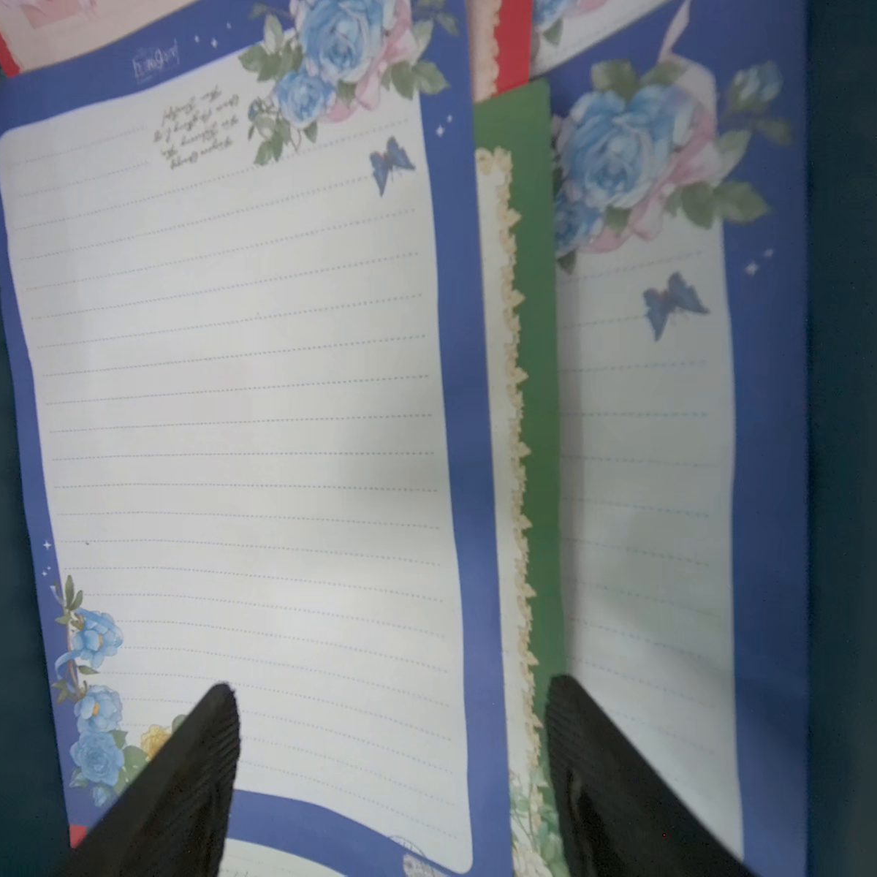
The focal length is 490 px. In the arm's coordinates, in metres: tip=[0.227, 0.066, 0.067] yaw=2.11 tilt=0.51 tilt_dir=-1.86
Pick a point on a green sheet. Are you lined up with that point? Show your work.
Green sheet: pixel (534, 304)
Where the gripper would land: (442, 616)
Error right in the picture ≈ 0.022 m
Error up in the picture ≈ 0.075 m
Picture right, in the arm's axes = (cos(yaw), sin(yaw)) = (cos(2.11), sin(2.11)) = (-0.513, 0.858)
Picture up, in the arm's axes = (-sin(yaw), cos(yaw)) = (-0.858, -0.513)
Move = error right × picture right + error up × picture up = 0.022 × (-0.513, 0.858) + 0.075 × (-0.858, -0.513) = (-0.076, -0.020) m
New position = tip + move = (0.227, 0.066) + (-0.076, -0.020) = (0.151, 0.046) m
Length of the move = √((-0.076)² + (-0.020)²) = 0.079 m
Lined up (within 0.02 m)? 0.079 ≥ 0.02, so no
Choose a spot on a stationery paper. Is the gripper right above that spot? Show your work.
Stationery paper: pixel (238, 424)
Where the gripper would land: (442, 616)
Error right in the picture ≈ -0.064 m
Error up in the picture ≈ 0.047 m
Picture right, in the arm's axes = (cos(yaw), sin(yaw)) = (cos(2.11), sin(2.11)) = (-0.513, 0.858)
Picture up, in the arm's axes = (-sin(yaw), cos(yaw)) = (-0.858, -0.513)
Move = error right × picture right + error up × picture up = -0.064 × (-0.513, 0.858) + 0.047 × (-0.858, -0.513) = (-0.007, -0.079) m
New position = tip + move = (0.227, 0.066) + (-0.007, -0.079) = (0.220, -0.013) m
Length of the move = √((-0.007)² + (-0.079)²) = 0.079 m
Lined up (within 0.02 m)? 0.079 ≥ 0.02, so no
